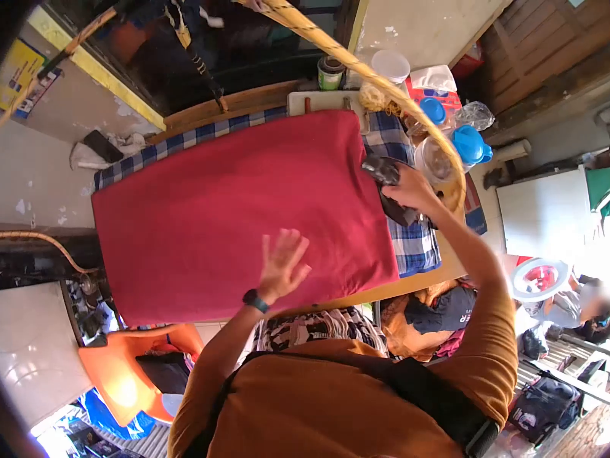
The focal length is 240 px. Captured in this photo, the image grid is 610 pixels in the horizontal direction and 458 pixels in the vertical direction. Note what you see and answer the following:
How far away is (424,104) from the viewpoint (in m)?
0.460

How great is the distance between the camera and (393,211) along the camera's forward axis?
1.825ft

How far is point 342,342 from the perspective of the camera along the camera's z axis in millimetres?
343

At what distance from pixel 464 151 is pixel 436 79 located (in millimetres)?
246

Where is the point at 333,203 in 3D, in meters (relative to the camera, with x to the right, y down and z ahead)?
(0.067, -0.062, 0.554)

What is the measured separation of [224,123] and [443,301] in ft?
2.889

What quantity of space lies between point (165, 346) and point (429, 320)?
1.064m

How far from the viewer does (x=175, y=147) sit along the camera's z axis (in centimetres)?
57.9

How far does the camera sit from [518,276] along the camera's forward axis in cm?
97.9

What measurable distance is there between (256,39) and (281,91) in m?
0.741

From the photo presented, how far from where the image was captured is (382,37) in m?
0.365

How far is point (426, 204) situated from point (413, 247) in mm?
214

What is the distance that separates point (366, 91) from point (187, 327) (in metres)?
1.100

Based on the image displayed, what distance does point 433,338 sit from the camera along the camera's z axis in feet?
2.397

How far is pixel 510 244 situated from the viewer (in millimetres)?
1247

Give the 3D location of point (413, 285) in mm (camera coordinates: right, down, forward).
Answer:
(343, 184, 678)

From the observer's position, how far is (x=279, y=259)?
0.514 meters

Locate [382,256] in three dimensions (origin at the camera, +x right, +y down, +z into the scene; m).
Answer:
(0.190, 0.069, 0.557)
